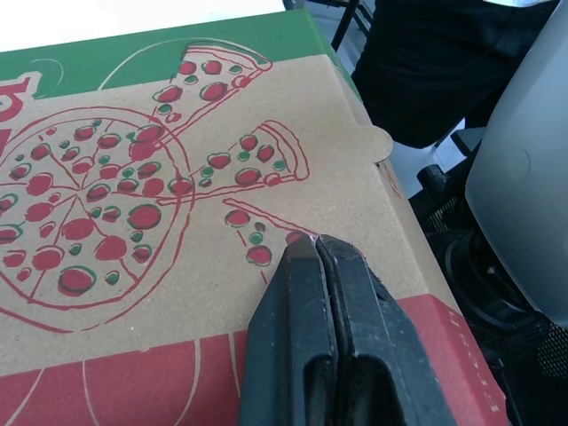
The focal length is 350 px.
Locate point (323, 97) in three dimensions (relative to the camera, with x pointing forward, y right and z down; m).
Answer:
(0.145, 0.016, -0.049)

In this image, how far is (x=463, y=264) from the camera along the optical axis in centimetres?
27.8

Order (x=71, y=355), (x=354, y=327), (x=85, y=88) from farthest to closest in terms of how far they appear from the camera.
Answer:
(x=85, y=88) → (x=71, y=355) → (x=354, y=327)

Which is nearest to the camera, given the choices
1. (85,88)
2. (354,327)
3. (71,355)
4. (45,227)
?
(354,327)

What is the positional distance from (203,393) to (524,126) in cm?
23.5

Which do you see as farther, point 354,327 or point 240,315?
point 240,315

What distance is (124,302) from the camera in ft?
0.32

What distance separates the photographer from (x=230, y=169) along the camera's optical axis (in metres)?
0.12

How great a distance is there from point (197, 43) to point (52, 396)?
6.03 inches

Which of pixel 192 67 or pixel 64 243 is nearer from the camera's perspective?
pixel 64 243

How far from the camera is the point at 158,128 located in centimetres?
14.0

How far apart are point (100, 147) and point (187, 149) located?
3.6 centimetres

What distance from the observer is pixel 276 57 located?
16.3cm

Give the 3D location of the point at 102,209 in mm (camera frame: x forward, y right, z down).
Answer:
(117, -62, -1)

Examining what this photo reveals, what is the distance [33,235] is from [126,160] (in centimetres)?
4.0

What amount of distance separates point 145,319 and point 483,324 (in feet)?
0.91

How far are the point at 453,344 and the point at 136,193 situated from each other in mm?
108

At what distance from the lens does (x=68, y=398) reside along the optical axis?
0.268 ft

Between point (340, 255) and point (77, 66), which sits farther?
point (77, 66)

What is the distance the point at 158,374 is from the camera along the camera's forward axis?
8.4 cm

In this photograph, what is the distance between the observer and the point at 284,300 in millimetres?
67

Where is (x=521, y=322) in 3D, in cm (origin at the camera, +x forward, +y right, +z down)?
(27.4, 18.7, 8.6)

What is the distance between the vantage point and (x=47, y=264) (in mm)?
105
